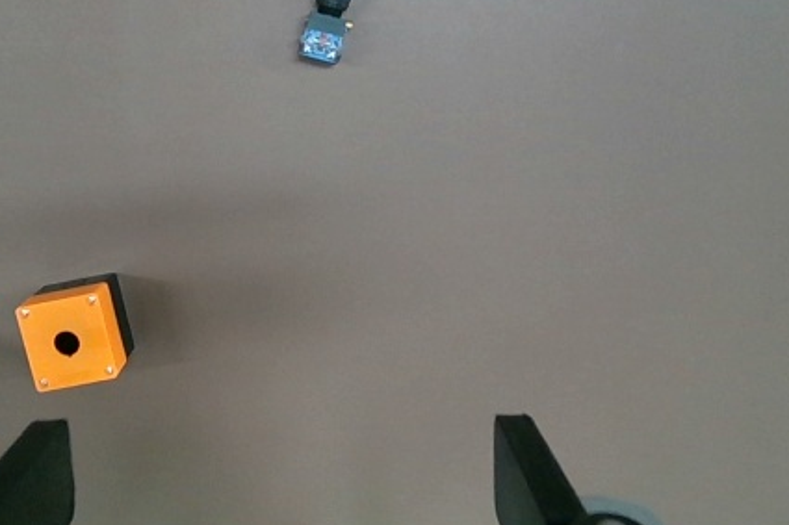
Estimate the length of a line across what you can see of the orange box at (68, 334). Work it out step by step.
Physical span ≈ 8.7 cm
Edge pixels: (23, 343), (126, 323)
Span in the image = √((126 − 23)² + (343 − 323)²) = 105 px
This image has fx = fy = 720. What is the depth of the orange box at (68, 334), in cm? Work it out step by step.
Depth = focal length × physical span / span in the image = 720 × 8.7 / 105 = 59.7 cm
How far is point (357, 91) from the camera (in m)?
0.650
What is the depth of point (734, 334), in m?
0.693
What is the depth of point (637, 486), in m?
0.714
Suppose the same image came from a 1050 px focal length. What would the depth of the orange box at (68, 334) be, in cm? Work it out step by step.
Depth = focal length × physical span / span in the image = 1050 × 8.7 / 105 = 87.0 cm
